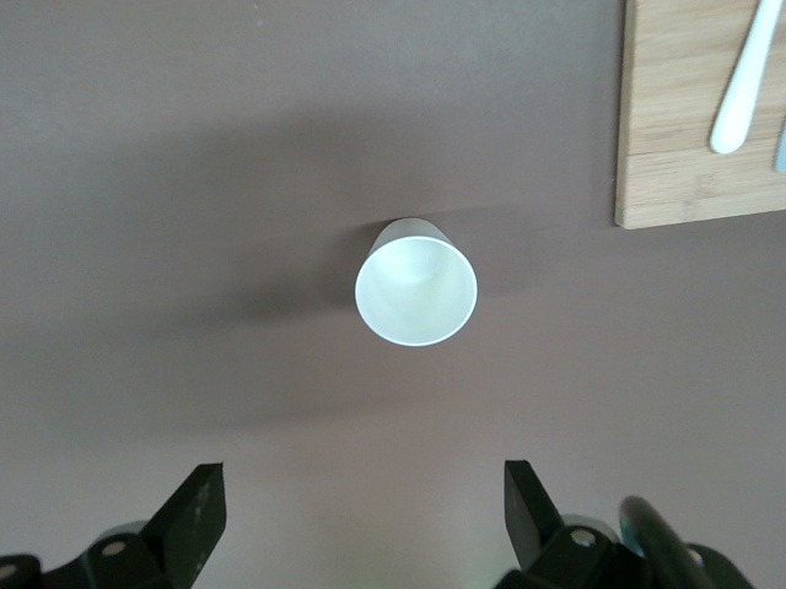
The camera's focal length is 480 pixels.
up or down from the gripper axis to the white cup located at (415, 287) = up
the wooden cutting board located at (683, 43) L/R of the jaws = right
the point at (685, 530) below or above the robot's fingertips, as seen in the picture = below
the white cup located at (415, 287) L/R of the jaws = right
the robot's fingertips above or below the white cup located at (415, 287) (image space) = below
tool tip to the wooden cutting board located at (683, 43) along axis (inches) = 6.4
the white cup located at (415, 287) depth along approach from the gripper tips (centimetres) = 21.6
